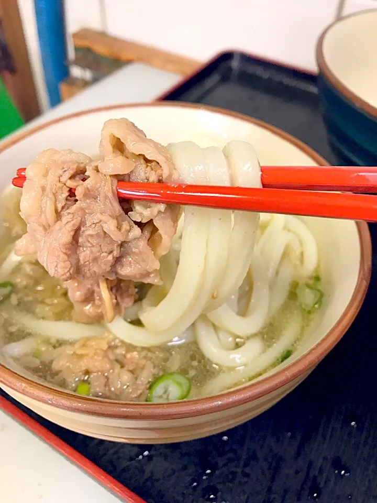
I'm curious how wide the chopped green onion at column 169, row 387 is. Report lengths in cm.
1.2 cm
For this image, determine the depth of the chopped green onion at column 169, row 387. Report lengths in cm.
27.2 cm
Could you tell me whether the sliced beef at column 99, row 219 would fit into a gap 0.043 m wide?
no
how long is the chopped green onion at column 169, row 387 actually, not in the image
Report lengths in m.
0.018 m
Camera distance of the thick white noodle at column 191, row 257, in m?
0.258 m
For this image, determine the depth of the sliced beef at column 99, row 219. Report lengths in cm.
24.0 cm
